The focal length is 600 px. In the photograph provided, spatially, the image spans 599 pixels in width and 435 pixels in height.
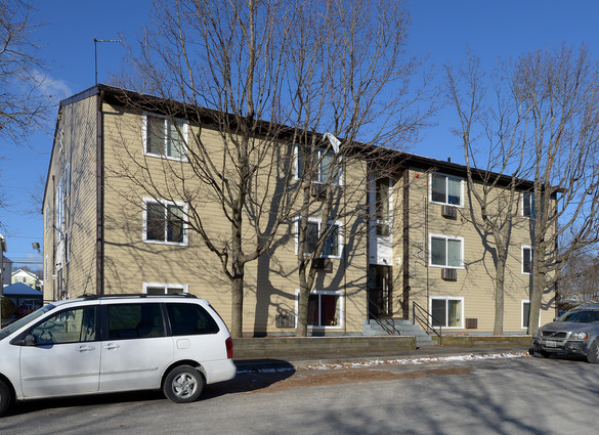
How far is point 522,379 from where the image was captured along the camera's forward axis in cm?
1288

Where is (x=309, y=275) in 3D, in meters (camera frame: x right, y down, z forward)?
(0.34, 1.92, 19.76)

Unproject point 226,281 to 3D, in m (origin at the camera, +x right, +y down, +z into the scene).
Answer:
(-2.35, 2.09, 19.46)

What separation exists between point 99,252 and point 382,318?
37.3 feet

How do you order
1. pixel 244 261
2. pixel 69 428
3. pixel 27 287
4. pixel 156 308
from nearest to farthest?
pixel 69 428, pixel 156 308, pixel 244 261, pixel 27 287

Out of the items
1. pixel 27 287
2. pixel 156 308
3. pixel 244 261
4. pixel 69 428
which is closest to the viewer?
pixel 69 428

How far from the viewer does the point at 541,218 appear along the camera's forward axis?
26.4 m

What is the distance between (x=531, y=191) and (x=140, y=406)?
23976 mm

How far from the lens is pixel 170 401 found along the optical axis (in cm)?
979

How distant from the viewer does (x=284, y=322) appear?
20399 millimetres

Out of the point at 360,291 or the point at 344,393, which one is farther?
the point at 360,291

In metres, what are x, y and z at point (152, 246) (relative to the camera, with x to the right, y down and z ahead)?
(-4.49, 0.87, 18.31)

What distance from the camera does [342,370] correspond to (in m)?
14.4

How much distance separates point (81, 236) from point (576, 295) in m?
51.5

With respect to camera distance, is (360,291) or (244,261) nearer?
(244,261)

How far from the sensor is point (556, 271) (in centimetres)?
2784

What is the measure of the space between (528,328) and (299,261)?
12775 millimetres

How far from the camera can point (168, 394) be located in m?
9.44

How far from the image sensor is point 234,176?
19.5 meters

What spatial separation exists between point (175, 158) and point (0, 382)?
1135 centimetres

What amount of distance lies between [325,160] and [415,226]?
5580 mm

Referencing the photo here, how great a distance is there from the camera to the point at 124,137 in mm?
18071

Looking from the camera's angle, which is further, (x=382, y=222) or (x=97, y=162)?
(x=382, y=222)
